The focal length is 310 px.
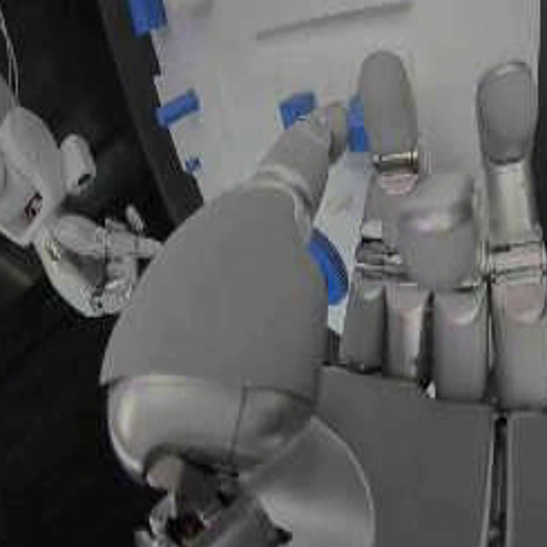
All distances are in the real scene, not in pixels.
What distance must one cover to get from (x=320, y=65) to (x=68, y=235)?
1.021ft

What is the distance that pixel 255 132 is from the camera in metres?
0.216

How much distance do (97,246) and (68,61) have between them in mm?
626

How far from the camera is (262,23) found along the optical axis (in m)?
0.149

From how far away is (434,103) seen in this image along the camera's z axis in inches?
4.12

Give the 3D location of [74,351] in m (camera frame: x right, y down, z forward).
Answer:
(-0.803, 0.278, 1.111)

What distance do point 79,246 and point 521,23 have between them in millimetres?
392

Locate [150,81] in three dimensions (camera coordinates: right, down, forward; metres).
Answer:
(-0.191, -0.215, 0.395)

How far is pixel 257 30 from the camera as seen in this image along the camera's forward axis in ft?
0.507

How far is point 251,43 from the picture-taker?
0.569ft

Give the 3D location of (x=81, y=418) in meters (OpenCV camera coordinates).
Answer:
(-0.655, 0.412, 0.918)

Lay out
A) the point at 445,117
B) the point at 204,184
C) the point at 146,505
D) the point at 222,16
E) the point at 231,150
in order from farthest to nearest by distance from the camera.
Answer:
the point at 146,505 > the point at 204,184 > the point at 231,150 > the point at 222,16 > the point at 445,117

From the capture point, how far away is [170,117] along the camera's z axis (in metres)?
0.246

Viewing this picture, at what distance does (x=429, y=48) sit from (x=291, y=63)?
84mm

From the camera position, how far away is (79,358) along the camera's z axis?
1085 mm

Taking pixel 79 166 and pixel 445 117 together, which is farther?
pixel 79 166

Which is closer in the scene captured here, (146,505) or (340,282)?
(340,282)

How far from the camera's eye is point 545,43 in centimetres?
6.0

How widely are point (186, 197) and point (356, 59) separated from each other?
43.8 cm

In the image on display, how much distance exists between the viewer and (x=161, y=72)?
323 mm

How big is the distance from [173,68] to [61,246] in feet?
0.663

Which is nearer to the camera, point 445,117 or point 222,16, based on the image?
point 445,117

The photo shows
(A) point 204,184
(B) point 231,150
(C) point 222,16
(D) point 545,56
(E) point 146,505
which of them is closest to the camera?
(D) point 545,56
